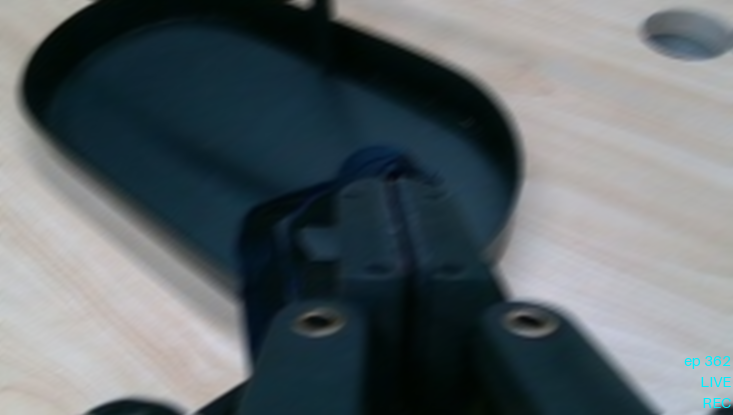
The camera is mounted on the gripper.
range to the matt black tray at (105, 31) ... 15.0 inches.
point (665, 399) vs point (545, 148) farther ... Point (545, 148).
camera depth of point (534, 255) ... 10.4 inches.
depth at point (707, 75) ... 13.0 inches.
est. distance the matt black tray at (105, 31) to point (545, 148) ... 11.2 inches.
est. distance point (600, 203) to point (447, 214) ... 8.0 inches.
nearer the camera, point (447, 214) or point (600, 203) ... Point (447, 214).
